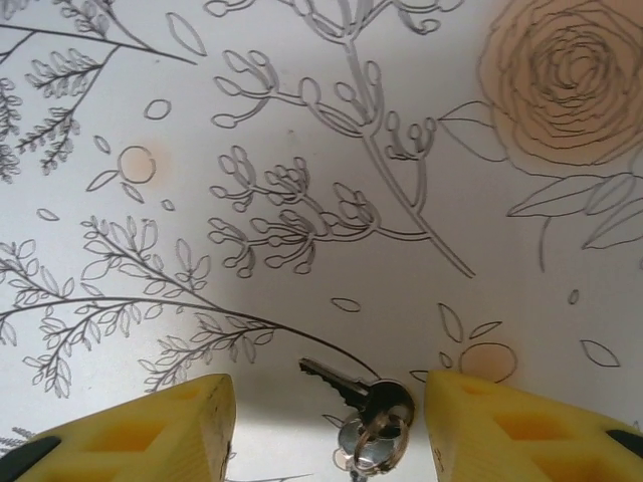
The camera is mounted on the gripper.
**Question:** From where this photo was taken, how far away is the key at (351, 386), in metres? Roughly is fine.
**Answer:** 0.10 m

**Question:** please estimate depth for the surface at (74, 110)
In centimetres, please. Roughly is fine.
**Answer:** 9 cm

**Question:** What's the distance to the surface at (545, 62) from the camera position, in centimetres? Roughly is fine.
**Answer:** 8 cm

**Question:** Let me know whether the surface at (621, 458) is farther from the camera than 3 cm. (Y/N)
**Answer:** Y

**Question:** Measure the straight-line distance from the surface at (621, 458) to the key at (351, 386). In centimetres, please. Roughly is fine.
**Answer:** 5 cm

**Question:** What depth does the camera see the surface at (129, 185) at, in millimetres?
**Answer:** 92 mm

